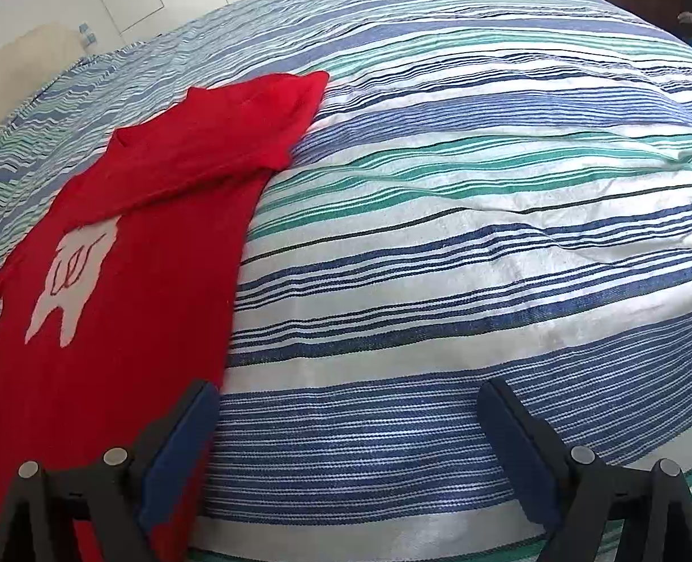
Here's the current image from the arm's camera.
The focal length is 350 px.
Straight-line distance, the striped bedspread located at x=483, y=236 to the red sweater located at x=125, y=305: 20.0cm.
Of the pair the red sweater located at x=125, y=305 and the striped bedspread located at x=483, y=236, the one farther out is the red sweater.
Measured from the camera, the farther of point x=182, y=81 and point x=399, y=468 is point x=182, y=81.
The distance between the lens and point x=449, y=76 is 24.0cm.
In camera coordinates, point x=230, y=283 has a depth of 17.0cm.
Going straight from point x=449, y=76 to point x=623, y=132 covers 14.4cm.
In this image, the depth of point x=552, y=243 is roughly 13.7cm.
